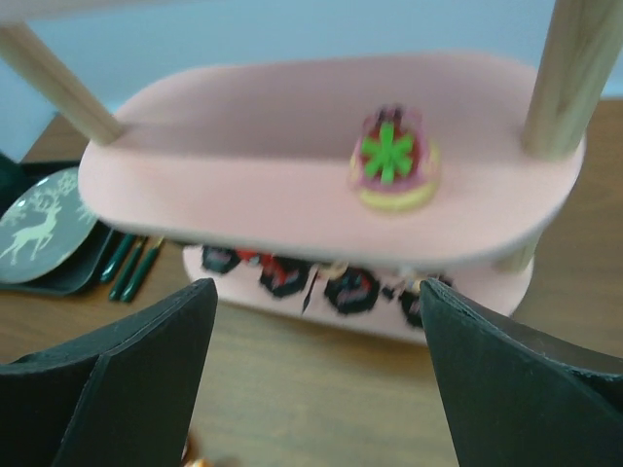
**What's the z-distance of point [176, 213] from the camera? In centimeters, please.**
27.8 centimeters

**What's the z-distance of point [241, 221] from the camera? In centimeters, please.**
25.8 centimeters

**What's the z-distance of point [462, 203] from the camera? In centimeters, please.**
21.9 centimeters

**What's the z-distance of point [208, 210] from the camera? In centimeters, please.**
27.1 centimeters

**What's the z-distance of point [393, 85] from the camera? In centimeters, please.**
28.4 centimeters

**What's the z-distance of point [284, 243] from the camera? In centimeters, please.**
24.1 centimeters

